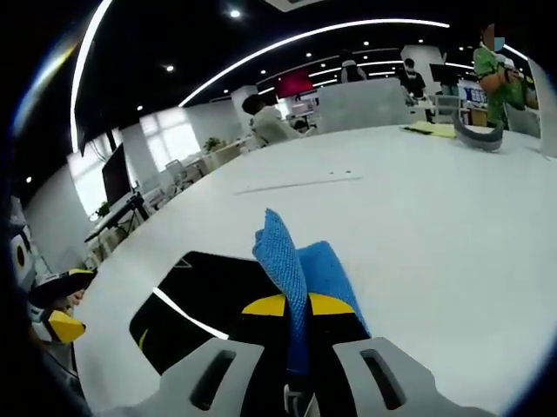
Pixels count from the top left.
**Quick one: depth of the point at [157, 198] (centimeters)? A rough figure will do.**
301cm

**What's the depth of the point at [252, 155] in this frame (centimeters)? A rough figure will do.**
86cm

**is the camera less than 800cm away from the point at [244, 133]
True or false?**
true

